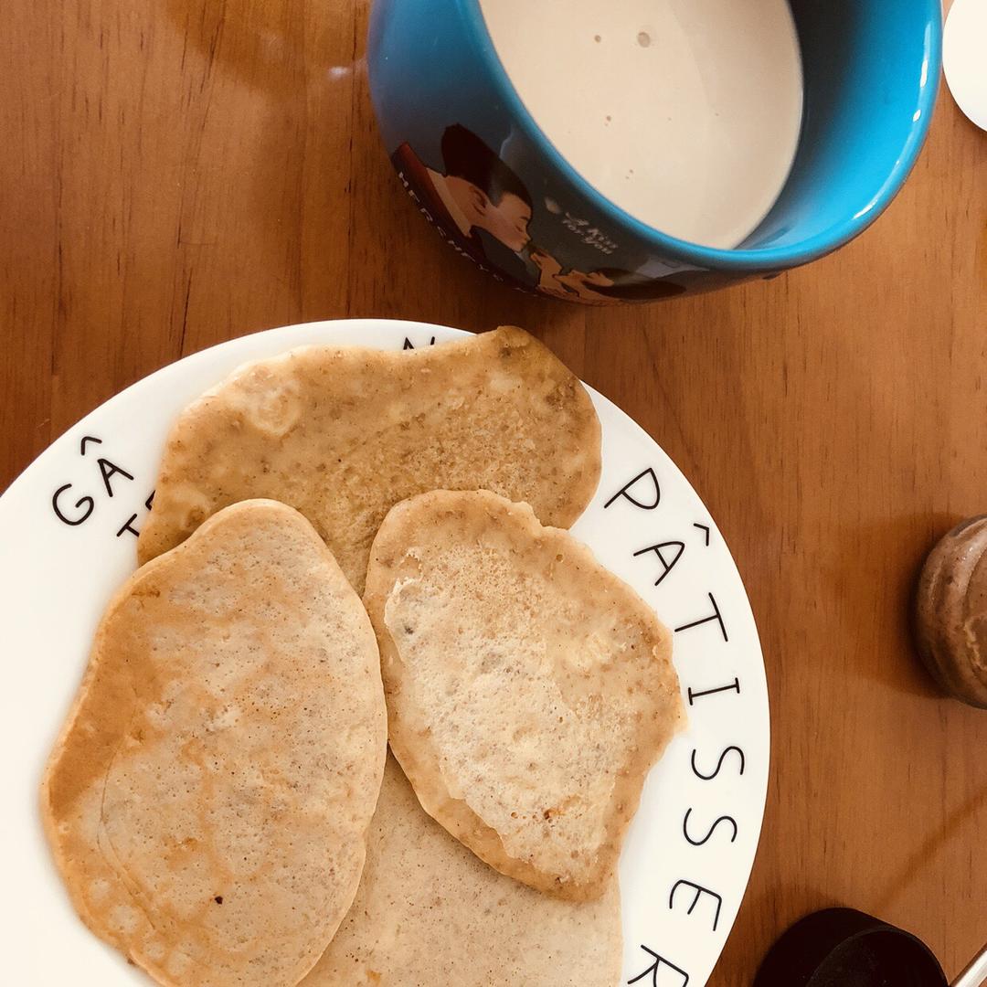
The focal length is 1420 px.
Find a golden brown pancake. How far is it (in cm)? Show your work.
Position in the image: (379, 439)
Edges: (162, 466), (592, 410)
Apparent span = √((592 − 162)² + (466 − 410)²) = 434 px
Actual span ≈ 11.3 cm
Depth = focal length × actual span / apparent span = 1420 × 11.3 / 434 = 37.0 cm
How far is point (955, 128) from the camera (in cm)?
45.6
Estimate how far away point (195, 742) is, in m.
0.351
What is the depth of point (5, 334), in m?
0.369
